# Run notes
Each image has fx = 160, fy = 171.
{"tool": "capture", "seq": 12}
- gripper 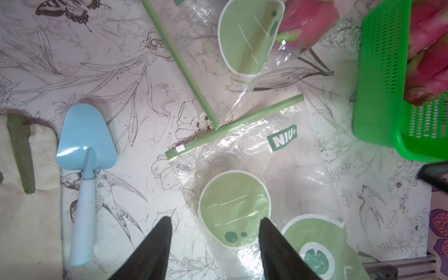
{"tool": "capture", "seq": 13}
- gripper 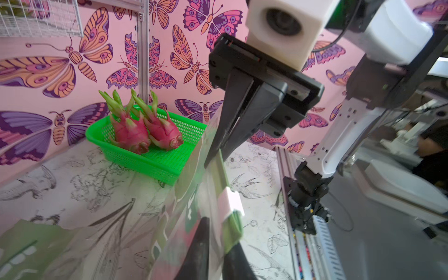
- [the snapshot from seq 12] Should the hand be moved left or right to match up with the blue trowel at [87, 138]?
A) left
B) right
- A) left
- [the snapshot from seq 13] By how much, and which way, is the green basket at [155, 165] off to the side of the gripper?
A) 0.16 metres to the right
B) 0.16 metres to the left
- B) 0.16 metres to the left
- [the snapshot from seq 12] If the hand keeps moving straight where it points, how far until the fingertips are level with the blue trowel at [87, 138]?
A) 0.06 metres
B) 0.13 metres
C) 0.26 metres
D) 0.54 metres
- B) 0.13 metres
